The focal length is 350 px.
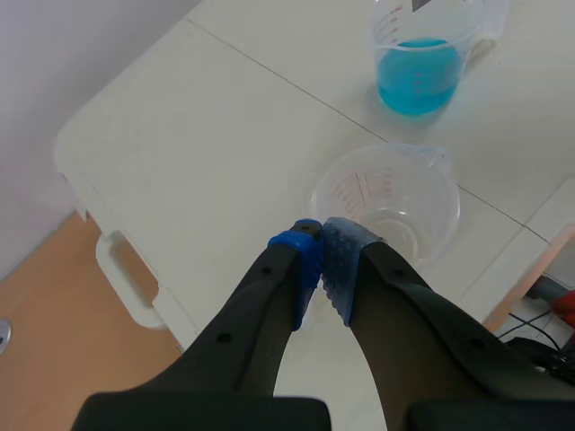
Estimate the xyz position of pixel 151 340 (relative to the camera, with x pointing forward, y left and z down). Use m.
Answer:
(0.570, 0.225, 0.193)

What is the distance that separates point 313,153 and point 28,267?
666 mm

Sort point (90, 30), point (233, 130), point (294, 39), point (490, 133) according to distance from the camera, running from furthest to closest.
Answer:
point (90, 30) > point (294, 39) > point (233, 130) > point (490, 133)

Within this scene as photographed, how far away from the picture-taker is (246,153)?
1.249 feet

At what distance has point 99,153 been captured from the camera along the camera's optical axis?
0.440 metres

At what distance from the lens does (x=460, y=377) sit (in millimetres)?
53

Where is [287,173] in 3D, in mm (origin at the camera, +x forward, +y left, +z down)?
(357, 3, -49)

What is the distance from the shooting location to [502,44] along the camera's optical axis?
35.1 cm

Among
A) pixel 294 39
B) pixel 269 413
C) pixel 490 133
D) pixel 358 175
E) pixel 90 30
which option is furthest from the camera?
pixel 90 30

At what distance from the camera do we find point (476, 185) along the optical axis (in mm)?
302

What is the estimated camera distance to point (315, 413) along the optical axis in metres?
0.040

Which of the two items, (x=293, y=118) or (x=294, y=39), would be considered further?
(x=294, y=39)

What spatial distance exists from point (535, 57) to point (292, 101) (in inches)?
9.47

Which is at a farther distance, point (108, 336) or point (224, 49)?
point (108, 336)

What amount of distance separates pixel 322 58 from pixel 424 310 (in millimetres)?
398

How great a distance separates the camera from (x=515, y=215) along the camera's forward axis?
0.284m

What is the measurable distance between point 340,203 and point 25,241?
69.9cm

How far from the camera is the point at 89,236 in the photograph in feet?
2.276

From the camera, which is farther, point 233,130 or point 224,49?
point 224,49

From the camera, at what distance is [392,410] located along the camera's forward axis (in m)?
0.077

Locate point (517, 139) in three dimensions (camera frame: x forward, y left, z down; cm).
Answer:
(30.8, -19.9, -7.3)

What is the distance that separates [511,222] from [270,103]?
268mm

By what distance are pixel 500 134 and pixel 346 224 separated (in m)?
0.281
